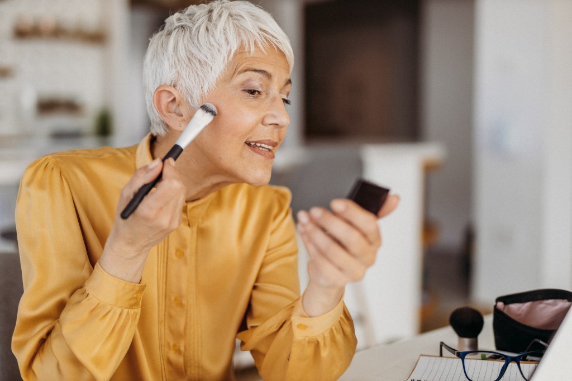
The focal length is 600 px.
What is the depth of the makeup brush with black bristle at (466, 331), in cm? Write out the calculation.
Edges: (466, 306), (466, 351)
True size ~ 7.5 cm
Size in the image = 351 - 306 = 45 px
Distance from the camera = focal length * true size / size in the image = 600 * 7.5 / 45 = 100.0 cm
